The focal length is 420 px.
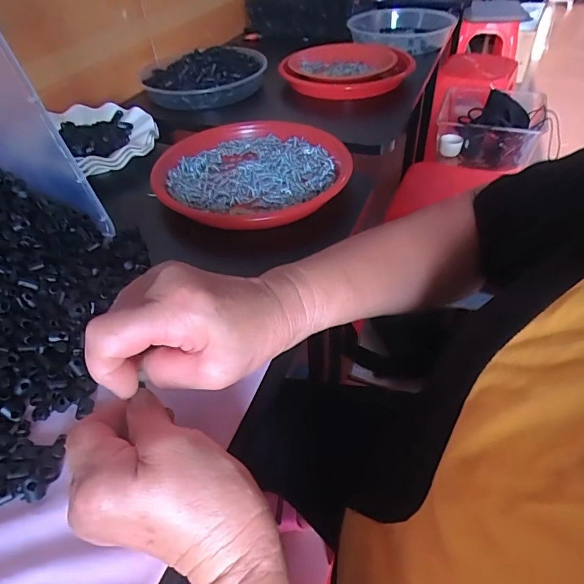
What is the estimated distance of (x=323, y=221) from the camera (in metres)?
0.477

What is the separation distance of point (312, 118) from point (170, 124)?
0.248 metres

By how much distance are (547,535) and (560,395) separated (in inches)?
2.26

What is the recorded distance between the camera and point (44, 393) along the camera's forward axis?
1.039 ft

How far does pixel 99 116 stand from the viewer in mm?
622

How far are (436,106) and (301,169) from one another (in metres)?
0.977

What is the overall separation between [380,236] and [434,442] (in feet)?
1.103

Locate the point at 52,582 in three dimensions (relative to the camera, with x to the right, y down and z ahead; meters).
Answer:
(-0.133, 0.161, 0.232)

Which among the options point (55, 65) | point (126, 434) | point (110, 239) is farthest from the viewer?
point (55, 65)

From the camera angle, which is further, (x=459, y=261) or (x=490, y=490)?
(x=459, y=261)

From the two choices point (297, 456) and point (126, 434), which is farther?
point (297, 456)

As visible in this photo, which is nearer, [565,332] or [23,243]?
[565,332]

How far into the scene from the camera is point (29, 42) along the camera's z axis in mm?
667

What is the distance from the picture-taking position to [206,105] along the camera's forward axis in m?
0.701

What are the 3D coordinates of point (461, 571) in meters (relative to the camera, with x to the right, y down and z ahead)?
(0.068, 0.111, 0.167)

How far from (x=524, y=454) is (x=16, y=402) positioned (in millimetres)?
329

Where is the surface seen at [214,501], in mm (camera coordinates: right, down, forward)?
(-37, 100, 200)

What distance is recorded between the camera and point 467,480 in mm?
196

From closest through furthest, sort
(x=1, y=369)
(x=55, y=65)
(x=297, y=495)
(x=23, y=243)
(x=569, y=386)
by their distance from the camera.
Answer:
(x=569, y=386) < (x=1, y=369) < (x=23, y=243) < (x=297, y=495) < (x=55, y=65)

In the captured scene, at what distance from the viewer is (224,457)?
216mm

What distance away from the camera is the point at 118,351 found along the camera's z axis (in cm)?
20.7

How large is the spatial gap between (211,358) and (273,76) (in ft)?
2.108

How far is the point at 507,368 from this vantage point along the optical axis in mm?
204
